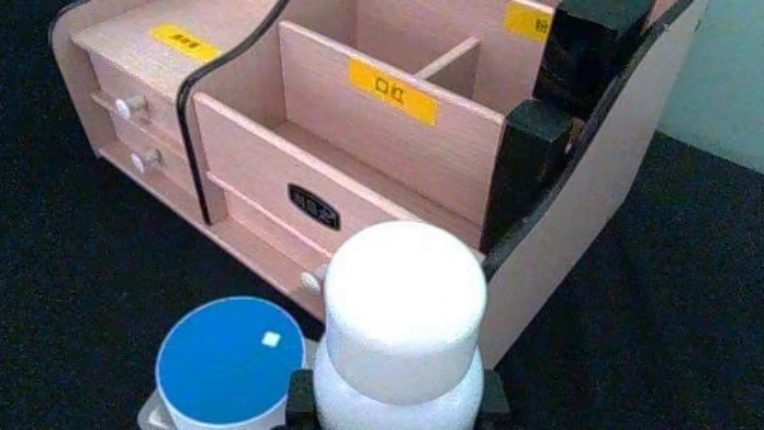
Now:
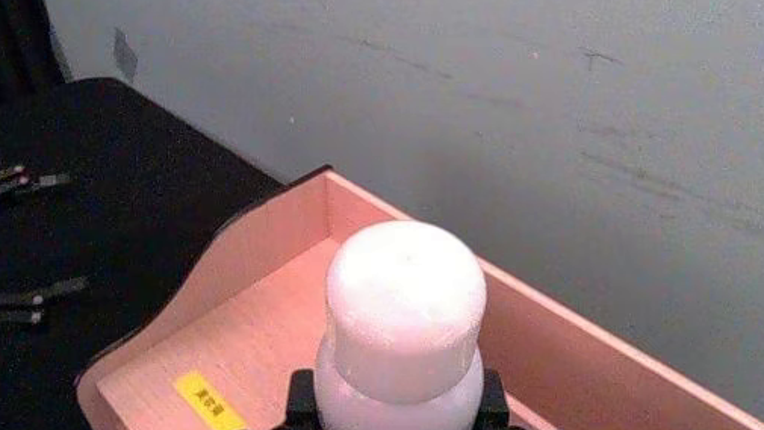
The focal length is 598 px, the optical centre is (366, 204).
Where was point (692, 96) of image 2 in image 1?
out of view
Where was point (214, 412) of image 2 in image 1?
[190, 46]
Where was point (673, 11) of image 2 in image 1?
out of view
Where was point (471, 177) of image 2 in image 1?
out of view
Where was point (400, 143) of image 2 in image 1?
out of view
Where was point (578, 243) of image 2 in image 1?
out of view
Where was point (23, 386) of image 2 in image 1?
out of view
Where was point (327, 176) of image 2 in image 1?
out of view
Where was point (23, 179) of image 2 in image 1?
out of view
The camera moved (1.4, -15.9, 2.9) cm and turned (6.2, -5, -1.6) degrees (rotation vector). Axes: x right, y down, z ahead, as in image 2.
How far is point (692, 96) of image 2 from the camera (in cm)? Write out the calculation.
Same point in image 1: out of view, so can't triangulate
Estimated depth ≈ 29.2 cm
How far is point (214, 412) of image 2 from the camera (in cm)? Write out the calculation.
Same point in image 1: (190, 46)
Lens distortion: small
With the camera's turn undone = (190, 46) rotated by (-6.2, 5, 1.6) degrees = (252, 112)
Disparity in y = 112 − 412 = -300 px
Pixels from centre = 112 − 204 = -92 px
Depth = (focal length × move down − pixels from centre × move ahead) ÷ disparity = (598 × (-15.9) − (-92) × 2.9) ÷ (-300) = (-9508.2 − (-266.8)) ÷ (-300) = -9241.4 ÷ (-300) = 30.8 cm
